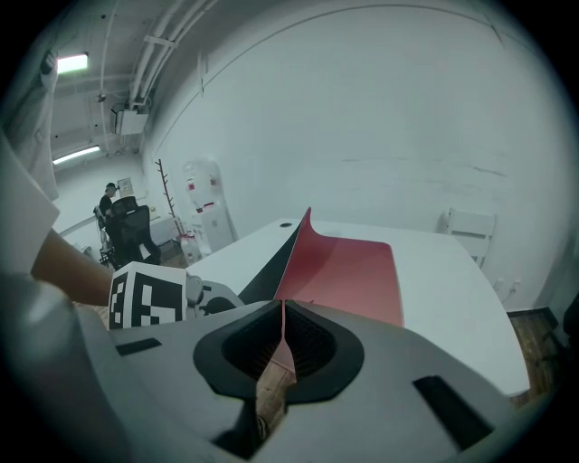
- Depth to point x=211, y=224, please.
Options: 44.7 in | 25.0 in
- 44.7 in
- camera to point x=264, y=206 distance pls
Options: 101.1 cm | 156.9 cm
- 101.1 cm
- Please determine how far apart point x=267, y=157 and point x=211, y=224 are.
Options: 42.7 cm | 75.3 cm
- 75.3 cm
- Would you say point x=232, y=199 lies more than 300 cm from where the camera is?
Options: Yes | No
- No
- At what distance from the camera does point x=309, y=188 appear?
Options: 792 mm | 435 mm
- 792 mm
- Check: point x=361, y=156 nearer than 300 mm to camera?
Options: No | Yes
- No
